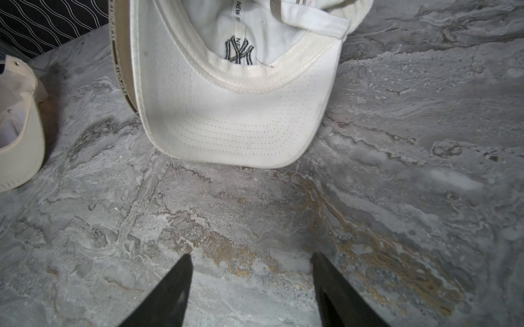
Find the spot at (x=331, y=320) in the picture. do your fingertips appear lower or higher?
Higher.
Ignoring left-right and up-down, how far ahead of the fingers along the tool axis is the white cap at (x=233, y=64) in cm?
14.9 cm.
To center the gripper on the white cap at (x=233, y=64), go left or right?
Left.
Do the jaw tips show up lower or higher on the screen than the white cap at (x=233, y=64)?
Lower.
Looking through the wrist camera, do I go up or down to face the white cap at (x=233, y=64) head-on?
Up.
